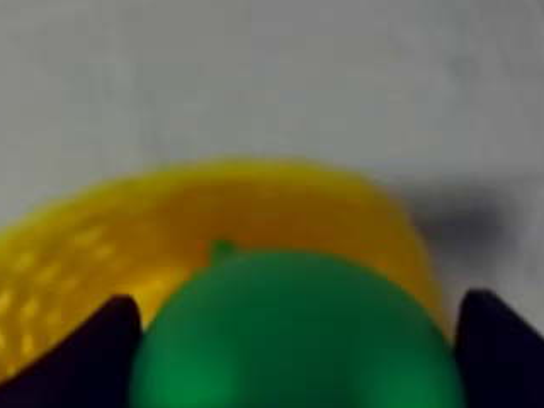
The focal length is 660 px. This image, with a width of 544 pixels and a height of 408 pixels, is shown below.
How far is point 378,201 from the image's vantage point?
0.22 m

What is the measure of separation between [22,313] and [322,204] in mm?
128

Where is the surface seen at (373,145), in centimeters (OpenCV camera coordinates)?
(5.1, -3.0, 33.0)

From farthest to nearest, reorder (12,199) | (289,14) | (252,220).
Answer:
(289,14), (12,199), (252,220)

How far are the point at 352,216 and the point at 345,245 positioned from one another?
21 mm

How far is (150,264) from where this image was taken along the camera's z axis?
294mm

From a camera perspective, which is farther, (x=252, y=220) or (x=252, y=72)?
(x=252, y=72)

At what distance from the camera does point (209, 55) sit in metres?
0.34

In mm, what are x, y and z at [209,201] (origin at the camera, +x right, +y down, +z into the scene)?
(-22, -1, 236)

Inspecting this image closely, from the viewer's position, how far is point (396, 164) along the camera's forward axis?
1.077 ft

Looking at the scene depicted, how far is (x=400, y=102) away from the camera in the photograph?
33.8 cm

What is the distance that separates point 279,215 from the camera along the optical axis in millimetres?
243

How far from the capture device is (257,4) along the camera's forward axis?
0.35 metres

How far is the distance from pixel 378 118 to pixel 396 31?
0.05 metres

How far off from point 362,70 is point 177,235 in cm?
14.0

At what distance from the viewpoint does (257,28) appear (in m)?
0.35

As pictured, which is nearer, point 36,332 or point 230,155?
point 36,332

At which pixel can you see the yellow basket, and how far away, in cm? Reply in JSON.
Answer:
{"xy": [58, 279], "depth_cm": 25.6}
